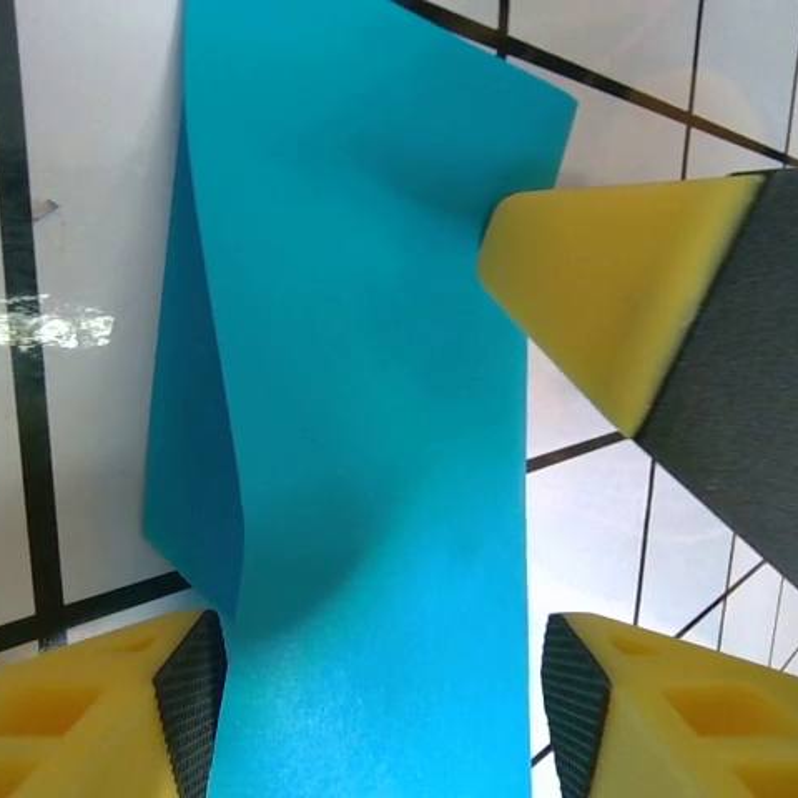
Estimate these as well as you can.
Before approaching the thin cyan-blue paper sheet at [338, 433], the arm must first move 0.8 centimeters to the left and 1.4 centimeters up.
